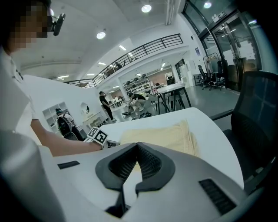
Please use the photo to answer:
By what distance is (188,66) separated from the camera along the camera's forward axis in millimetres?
3219

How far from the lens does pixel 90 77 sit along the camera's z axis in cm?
711.1

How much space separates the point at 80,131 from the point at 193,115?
3.26 metres

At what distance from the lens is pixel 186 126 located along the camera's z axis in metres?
0.33

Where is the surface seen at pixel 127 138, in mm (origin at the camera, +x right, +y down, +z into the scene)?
(-80, 206, 460)

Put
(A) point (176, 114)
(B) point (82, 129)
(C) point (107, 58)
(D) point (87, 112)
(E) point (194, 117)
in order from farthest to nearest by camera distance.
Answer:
(C) point (107, 58) → (D) point (87, 112) → (B) point (82, 129) → (A) point (176, 114) → (E) point (194, 117)

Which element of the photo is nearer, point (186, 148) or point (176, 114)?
point (186, 148)

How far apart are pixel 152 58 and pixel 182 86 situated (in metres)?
3.54

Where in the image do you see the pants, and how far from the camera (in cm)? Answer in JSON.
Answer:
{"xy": [163, 133], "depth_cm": 36.3}

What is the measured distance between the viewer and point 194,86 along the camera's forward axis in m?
3.31

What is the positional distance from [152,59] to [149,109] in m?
3.41

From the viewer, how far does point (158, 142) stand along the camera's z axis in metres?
0.32

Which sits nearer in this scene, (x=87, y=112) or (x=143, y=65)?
(x=87, y=112)

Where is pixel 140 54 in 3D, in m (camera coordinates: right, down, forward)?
(0.154, -3.828, 3.719)

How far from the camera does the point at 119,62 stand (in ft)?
15.29

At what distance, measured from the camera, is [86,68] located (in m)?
5.28

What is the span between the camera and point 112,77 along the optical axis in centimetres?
463.0

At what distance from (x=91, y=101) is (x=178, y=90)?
4046mm
